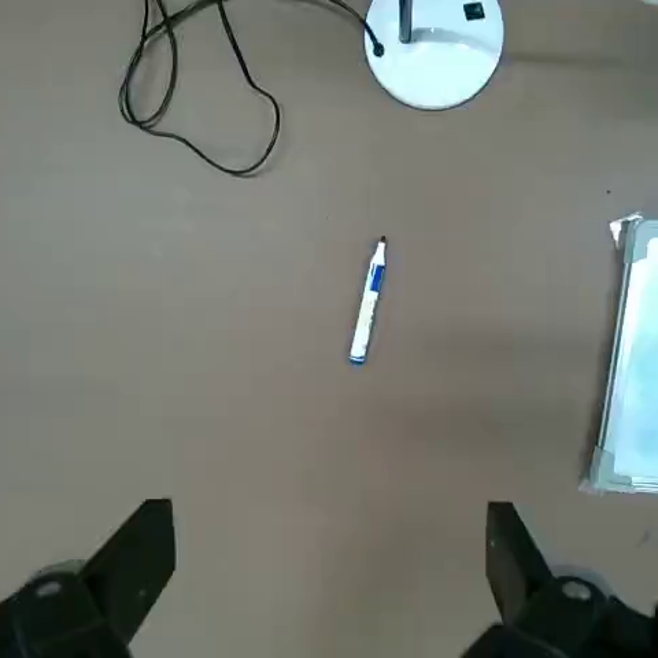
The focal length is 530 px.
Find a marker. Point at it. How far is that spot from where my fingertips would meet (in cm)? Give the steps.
Where the fingertips would meet: at (333, 509), depth: about 15.6 cm
Marker: at (379, 261), depth: about 55.0 cm
Ahead = object depth - fingertip depth = 55.0 - 15.6 = 39.4 cm
Right of the fingertips: about 2.6 cm
Down from the fingertips: about -12.8 cm
Total distance = sqrt(ahead^2 + right^2 + down^2) = sqrt(39.4^2 + 2.6^2 + (-12.8)^2) = 41.5 cm
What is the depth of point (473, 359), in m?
0.57
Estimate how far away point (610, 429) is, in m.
0.57
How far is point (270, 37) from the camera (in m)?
0.53
